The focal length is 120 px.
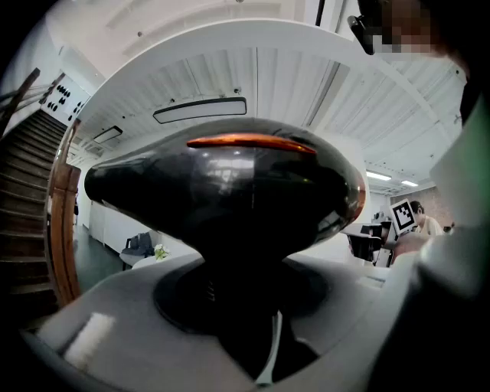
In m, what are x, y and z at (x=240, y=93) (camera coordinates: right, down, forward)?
(-0.056, -1.250, 1.159)

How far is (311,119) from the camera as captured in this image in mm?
1413

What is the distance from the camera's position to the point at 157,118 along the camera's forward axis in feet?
3.481

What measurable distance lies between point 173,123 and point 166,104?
42.2cm

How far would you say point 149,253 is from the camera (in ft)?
4.004

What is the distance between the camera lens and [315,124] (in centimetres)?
142.9

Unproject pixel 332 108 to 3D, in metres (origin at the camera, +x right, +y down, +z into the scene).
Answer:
(1.123, -1.114, 1.064)

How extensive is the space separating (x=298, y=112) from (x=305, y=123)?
10.26 inches

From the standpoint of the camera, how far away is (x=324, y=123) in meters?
1.327

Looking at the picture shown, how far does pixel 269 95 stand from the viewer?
114.6 centimetres

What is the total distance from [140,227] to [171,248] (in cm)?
69.2

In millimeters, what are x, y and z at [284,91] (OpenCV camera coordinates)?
(476, -1236, 1065)

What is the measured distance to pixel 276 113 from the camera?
4.681 feet

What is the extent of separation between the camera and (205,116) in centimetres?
111.8

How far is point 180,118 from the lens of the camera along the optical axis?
1.122 meters
